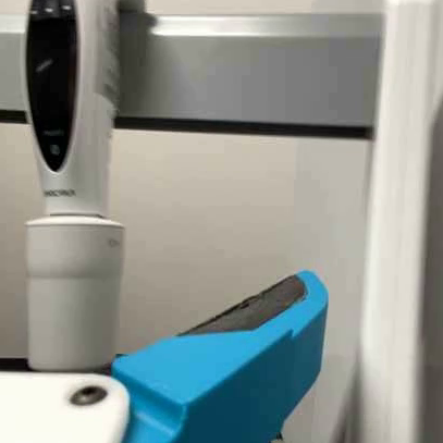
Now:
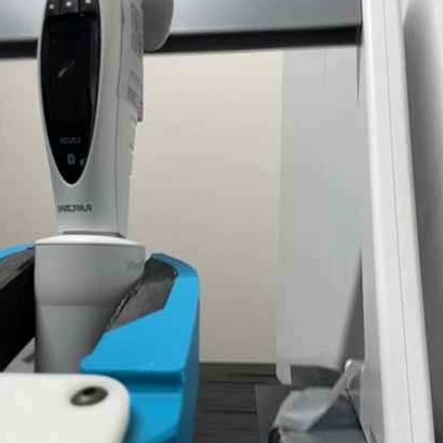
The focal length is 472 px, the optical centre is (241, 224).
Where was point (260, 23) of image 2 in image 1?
[245, 110]
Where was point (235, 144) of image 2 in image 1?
hidden
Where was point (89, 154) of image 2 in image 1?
moved
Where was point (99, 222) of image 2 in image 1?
moved
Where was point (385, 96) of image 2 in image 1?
[395, 241]
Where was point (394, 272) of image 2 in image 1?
out of view
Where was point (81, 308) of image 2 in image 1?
moved
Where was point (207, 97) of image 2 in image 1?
hidden
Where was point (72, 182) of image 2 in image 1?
moved
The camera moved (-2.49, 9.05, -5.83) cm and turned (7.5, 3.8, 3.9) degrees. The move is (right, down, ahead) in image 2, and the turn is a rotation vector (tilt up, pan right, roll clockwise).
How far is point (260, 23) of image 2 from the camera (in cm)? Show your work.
Same point in image 1: (245, 110)
Lens distortion: small
With the camera's turn undone = (245, 110) rotated by (-7.5, -3.8, -3.9) degrees = (208, 175)
Parallax in y = 175 − 23 = 152 px
Pixels from centre = 175 − 224 = -49 px
Depth = (focal length × move down − pixels from centre × move ahead) ÷ parallax = (472 × 9.05 − (-49) × (-5.83)) ÷ 152 = (4271.6 − 285.67) ÷ 152 = 3985.93 ÷ 152 = 26.2 cm
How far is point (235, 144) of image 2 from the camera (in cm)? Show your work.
Same point in image 1: hidden, so can't triangulate
Depth by eye ≈ 92.8 cm
